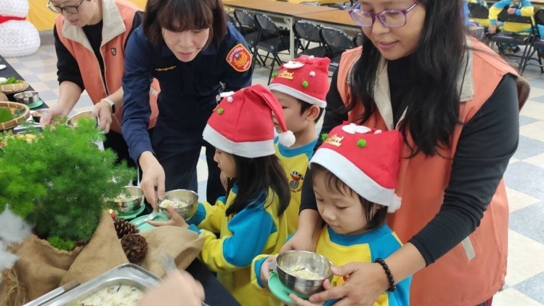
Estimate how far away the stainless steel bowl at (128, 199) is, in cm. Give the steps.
Edges: (129, 185), (128, 218)
Actual size ≈ 10.1 cm
Size in the image = √((129 - 128)² + (218 - 185)²) = 33 px
Focal length ≈ 490 px
Depth = focal length × actual size / size in the image = 490 × 10.1 / 33 = 150.0 cm
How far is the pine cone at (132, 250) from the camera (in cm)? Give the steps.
Edges: (138, 233), (138, 265)
Actual size ≈ 7.8 cm
Size in the image = 265 - 233 = 32 px
Depth = focal length × actual size / size in the image = 490 × 7.8 / 32 = 119.4 cm
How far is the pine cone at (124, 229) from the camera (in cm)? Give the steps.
Edges: (114, 218), (122, 238)
Actual size ≈ 5.6 cm
Size in the image = √((122 - 114)² + (238 - 218)²) = 22 px
Depth = focal length × actual size / size in the image = 490 × 5.6 / 22 = 124.7 cm
